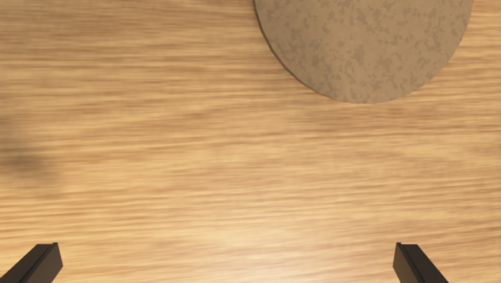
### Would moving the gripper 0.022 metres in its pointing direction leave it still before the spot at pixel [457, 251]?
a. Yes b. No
a

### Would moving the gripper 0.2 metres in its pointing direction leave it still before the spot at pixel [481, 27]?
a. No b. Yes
a

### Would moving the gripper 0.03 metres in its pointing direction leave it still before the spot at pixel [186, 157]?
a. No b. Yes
b

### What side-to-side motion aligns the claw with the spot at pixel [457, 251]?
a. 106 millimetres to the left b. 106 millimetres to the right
b

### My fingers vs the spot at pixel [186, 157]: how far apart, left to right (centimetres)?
1.8 centimetres to the left.

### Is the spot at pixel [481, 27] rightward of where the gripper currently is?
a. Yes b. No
a

